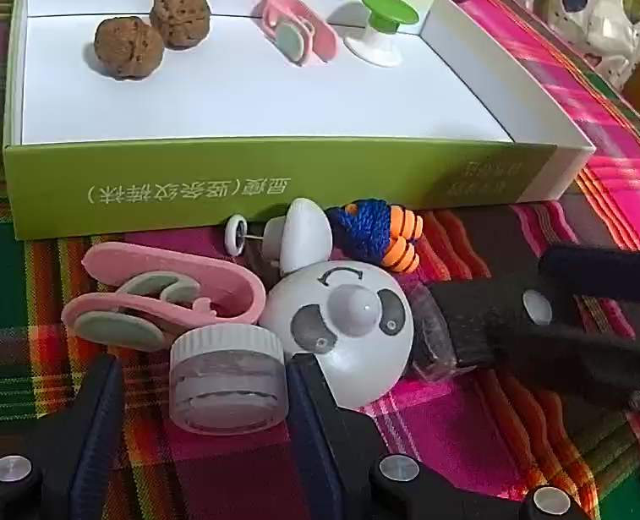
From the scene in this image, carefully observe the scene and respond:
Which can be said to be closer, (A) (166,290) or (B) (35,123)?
(A) (166,290)

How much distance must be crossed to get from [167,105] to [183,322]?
0.106 metres

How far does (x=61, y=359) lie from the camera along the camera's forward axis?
0.387ft

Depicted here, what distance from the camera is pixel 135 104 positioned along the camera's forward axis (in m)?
0.182

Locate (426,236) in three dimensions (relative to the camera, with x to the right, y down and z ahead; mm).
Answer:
(40, -8, 192)

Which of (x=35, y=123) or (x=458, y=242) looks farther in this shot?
(x=458, y=242)

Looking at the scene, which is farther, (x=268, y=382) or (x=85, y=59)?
(x=85, y=59)

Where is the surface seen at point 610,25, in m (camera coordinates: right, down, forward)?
(0.514, -0.372, 0.718)

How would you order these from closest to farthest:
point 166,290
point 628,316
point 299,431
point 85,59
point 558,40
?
point 299,431 < point 166,290 < point 85,59 < point 628,316 < point 558,40

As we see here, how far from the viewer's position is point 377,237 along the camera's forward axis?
163 millimetres

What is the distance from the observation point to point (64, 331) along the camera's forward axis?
0.123 metres

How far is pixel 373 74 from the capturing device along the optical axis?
0.254 meters

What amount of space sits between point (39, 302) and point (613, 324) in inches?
8.71

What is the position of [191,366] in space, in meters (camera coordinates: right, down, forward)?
(-0.027, 0.023, 0.108)

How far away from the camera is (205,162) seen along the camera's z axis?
134mm

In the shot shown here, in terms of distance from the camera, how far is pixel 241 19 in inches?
9.77

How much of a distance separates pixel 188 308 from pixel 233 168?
4.1 cm

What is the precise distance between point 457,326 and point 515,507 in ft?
0.223

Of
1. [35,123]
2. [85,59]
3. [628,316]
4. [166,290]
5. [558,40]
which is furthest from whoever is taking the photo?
[558,40]

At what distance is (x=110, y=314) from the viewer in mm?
115

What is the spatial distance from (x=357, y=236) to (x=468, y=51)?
176mm

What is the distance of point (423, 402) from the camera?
148mm

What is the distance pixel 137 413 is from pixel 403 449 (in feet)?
0.235
